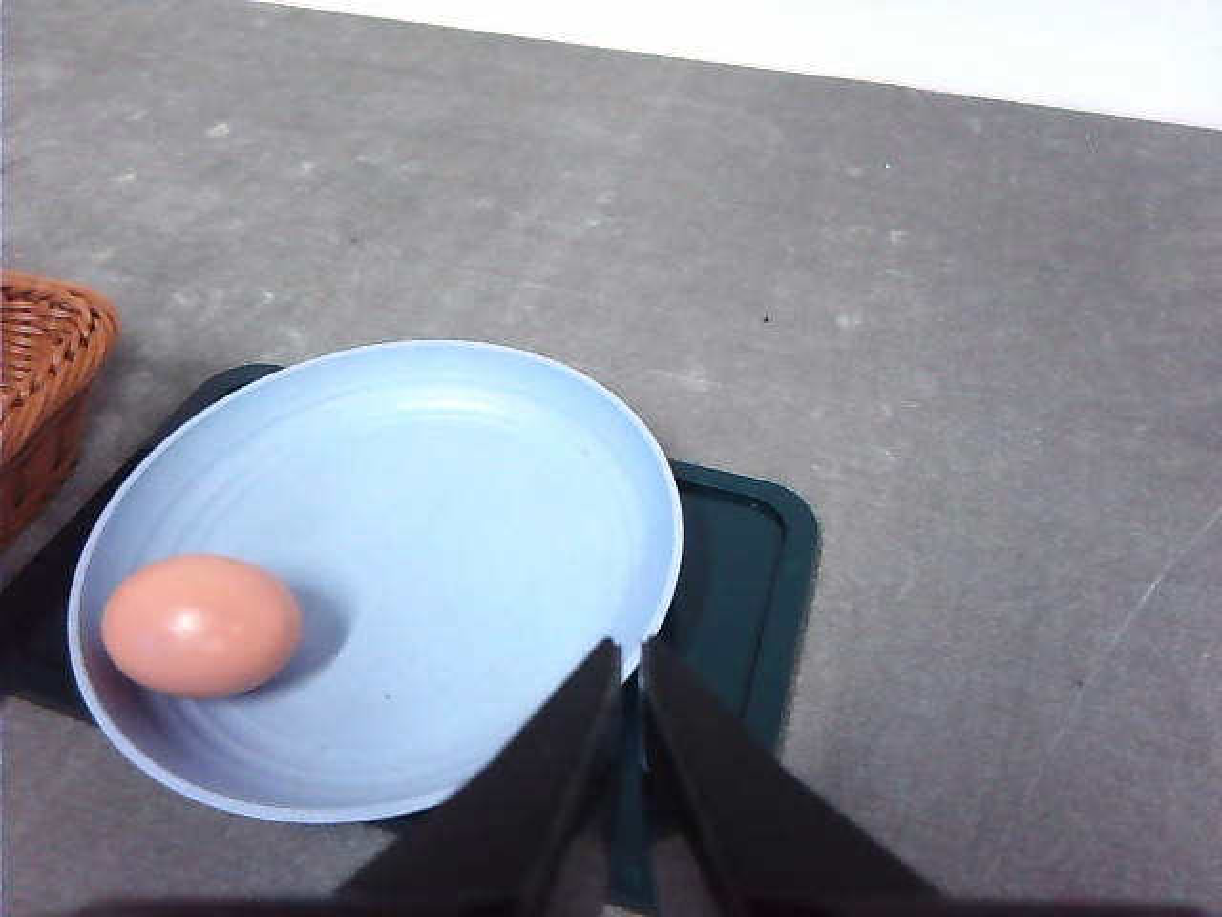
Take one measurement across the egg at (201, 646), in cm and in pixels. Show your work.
True size ≈ 4.2 cm
Opposite edges: (201, 554), (201, 698)
Size in pixels = 698 - 554 = 144 px
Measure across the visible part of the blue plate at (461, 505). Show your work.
True size ≈ 19.4 cm
Opposite edges: (117, 744), (622, 404)
Size in pixels = sqrt((622 - 117)^2 + (744 - 404)^2) = 609 px
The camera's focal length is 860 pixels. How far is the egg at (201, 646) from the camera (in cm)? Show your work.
Distance from the camera = focal length * true size / size in pixels = 860 * 4.2 / 144 = 25.1 cm
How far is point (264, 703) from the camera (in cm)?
27.1
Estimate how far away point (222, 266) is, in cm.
45.0
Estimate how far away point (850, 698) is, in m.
0.288
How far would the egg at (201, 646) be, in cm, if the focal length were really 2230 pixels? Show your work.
Distance from the camera = focal length * true size / size in pixels = 2230 * 4.2 / 144 = 65.0 cm
